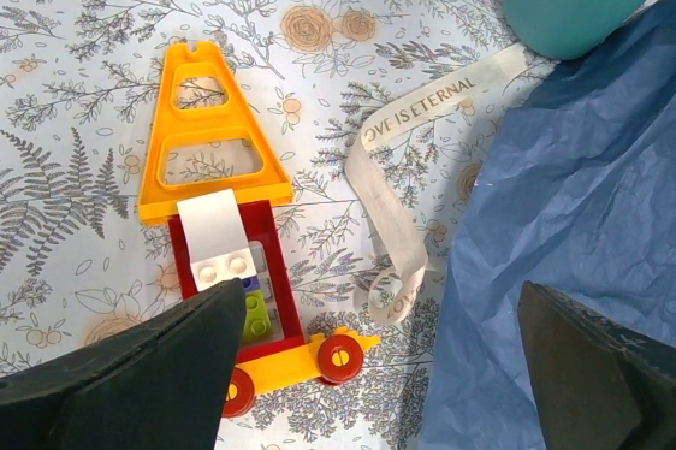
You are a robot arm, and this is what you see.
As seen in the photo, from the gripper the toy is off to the left.
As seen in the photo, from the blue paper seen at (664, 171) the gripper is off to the left.
